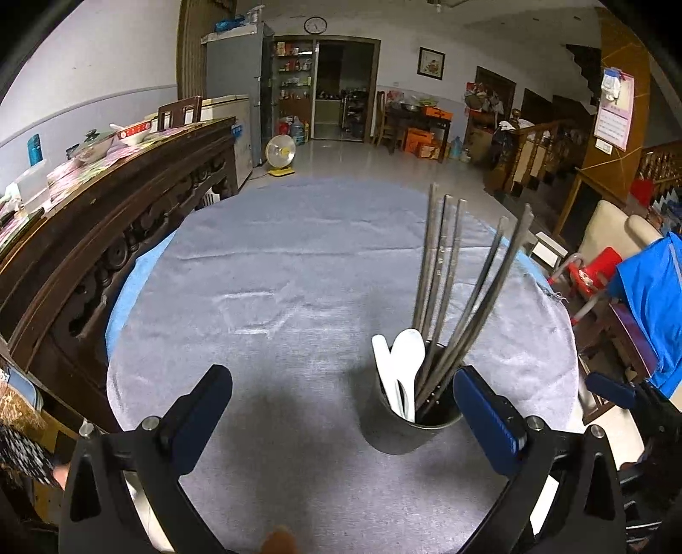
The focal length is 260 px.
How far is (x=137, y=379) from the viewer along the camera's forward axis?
248mm

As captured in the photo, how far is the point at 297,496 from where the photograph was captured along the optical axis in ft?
0.62

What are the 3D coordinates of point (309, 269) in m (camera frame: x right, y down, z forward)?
(-0.052, -0.038, 0.432)

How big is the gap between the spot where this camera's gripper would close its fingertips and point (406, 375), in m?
0.09

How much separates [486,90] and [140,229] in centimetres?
556.1

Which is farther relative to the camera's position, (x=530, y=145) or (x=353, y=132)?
(x=353, y=132)

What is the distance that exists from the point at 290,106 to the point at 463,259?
4389mm

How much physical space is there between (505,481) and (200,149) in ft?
3.15

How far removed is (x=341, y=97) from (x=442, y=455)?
5.49 m

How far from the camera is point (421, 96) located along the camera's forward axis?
3.45 metres

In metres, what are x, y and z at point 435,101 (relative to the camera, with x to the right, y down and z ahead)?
(1.679, -3.380, 3.499)

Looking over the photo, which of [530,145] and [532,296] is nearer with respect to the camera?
[532,296]

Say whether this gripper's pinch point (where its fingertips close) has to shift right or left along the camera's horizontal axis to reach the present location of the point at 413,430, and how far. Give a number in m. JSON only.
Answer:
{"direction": "right", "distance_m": 0.055}

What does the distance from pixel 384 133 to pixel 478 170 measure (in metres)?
1.76

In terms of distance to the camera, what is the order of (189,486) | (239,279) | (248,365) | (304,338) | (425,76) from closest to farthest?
(189,486), (248,365), (304,338), (239,279), (425,76)

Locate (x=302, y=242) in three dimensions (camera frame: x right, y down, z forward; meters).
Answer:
(-0.072, -0.095, 0.489)

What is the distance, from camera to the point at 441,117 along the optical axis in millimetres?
3197

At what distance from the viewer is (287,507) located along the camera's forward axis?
7.11 inches

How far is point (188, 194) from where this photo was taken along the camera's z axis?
59.8cm

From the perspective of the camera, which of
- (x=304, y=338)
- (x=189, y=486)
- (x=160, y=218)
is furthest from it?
(x=160, y=218)

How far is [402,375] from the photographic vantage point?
0.626 ft

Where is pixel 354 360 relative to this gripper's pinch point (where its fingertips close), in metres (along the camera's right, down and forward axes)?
(0.017, 0.049, 0.183)

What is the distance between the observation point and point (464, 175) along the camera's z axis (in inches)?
131.52

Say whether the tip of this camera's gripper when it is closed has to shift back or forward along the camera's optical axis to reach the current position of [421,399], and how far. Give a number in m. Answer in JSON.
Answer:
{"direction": "forward", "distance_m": 0.081}

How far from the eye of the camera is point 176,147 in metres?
0.47

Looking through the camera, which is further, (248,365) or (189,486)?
(248,365)

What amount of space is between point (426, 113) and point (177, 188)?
4.01m
